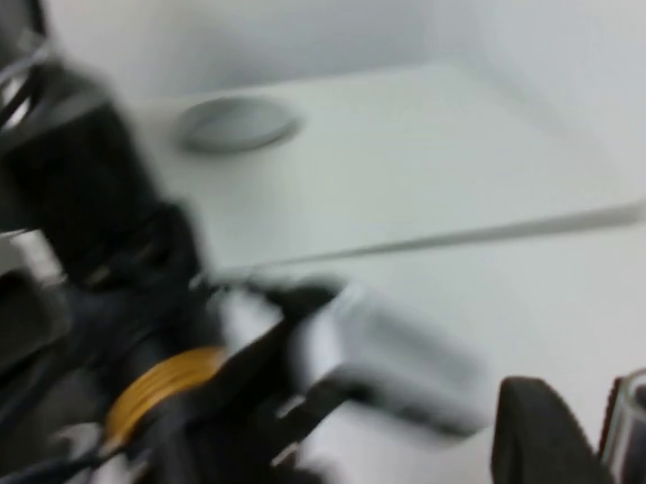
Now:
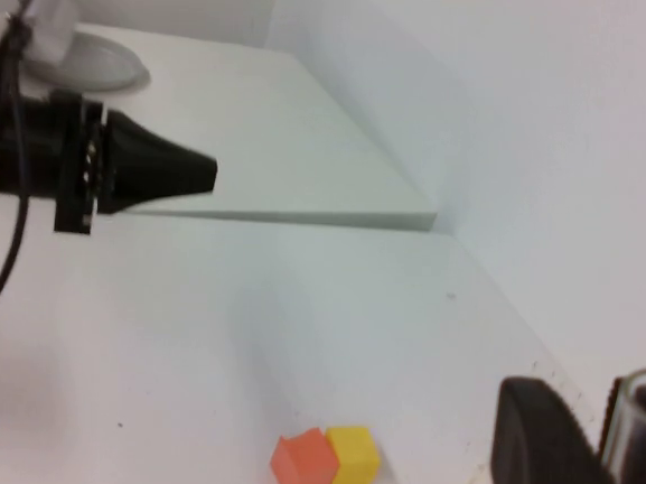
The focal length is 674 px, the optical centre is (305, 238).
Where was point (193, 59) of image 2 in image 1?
[344, 97]
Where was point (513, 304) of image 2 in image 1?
out of view
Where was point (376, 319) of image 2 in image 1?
[578, 340]
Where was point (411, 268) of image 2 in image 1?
[619, 271]
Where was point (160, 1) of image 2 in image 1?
[309, 50]
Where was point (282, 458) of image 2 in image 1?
out of view
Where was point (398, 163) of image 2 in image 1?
[587, 153]
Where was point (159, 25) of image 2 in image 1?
[312, 74]
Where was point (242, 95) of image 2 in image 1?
[397, 120]
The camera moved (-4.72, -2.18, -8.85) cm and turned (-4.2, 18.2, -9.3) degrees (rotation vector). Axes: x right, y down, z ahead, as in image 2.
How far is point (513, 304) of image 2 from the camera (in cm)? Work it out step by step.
Same point in image 1: out of view, so can't triangulate
Depth ≈ 75.8 cm
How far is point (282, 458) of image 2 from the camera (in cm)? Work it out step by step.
Same point in image 1: out of view, so can't triangulate
Depth ≈ 48.4 cm
